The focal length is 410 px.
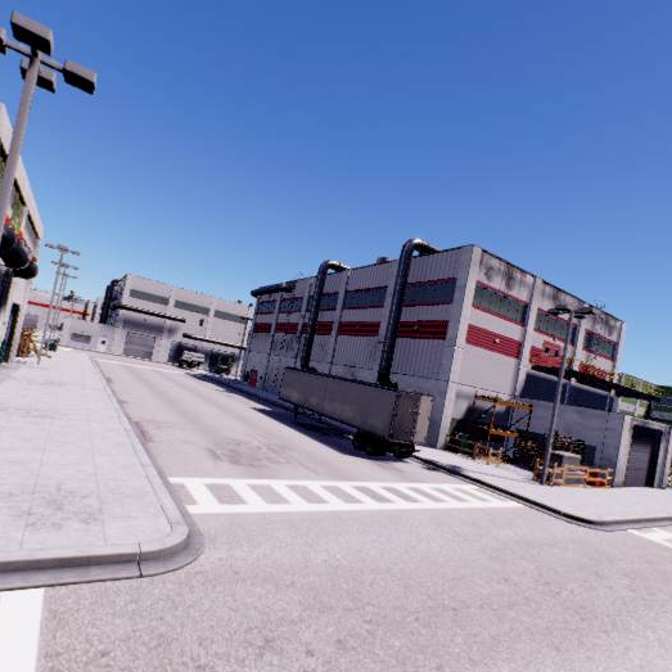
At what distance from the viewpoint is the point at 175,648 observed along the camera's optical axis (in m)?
5.32

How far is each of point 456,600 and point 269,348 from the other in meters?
49.9

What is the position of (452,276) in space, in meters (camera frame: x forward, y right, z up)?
(31.28, 8.84, 4.33)

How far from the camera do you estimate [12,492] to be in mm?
8627

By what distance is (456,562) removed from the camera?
10.0m

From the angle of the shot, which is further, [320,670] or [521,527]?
[521,527]

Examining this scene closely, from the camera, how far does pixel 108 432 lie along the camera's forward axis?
15.5 metres

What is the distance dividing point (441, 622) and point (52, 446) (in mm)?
11965

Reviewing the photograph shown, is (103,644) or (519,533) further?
(519,533)

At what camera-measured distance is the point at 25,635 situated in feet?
16.6

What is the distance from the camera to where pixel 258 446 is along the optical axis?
63.8ft

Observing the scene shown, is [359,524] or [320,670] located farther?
[359,524]

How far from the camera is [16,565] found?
623cm

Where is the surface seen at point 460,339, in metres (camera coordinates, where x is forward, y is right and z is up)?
(29.60, 9.00, -0.39)

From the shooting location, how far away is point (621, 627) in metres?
8.19

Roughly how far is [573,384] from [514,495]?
24108mm

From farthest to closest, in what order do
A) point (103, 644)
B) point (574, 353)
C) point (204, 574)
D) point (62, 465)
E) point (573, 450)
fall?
point (574, 353), point (573, 450), point (62, 465), point (204, 574), point (103, 644)

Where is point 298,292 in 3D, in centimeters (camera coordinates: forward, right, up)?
(5295, -471, 536)

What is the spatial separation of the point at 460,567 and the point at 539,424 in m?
24.9

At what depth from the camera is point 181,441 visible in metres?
17.5

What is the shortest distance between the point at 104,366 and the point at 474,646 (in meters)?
49.5

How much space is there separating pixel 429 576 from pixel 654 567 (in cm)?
896

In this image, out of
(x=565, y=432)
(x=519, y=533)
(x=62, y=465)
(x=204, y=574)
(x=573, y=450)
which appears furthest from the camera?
(x=565, y=432)
